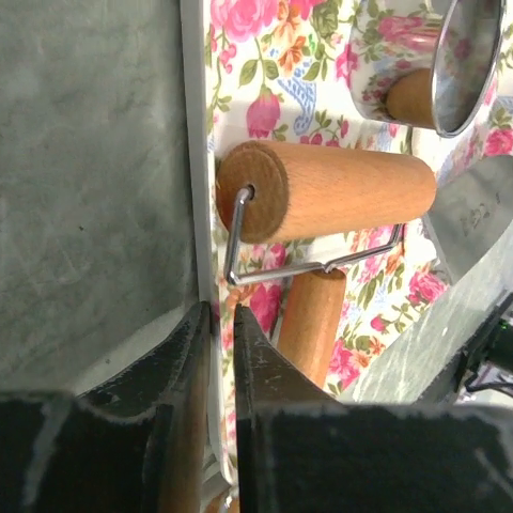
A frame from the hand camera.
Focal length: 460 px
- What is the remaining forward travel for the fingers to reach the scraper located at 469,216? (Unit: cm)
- 12.8 cm.
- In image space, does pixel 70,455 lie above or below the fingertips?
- Below.
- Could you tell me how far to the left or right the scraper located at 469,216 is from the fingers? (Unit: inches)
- Right: 5.9 in.
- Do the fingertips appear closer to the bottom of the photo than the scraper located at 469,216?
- Yes.
